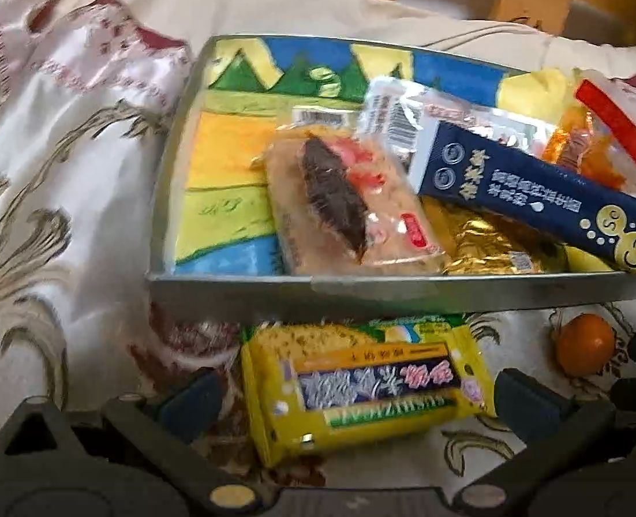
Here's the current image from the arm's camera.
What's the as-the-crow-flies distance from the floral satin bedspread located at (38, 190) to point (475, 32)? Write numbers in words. four hundred twenty-eight millimetres
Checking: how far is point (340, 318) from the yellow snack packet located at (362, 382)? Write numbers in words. forty millimetres
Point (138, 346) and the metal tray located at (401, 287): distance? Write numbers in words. one hundred five millimetres
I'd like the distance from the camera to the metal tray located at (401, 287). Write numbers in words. one hundred seventy-one millimetres
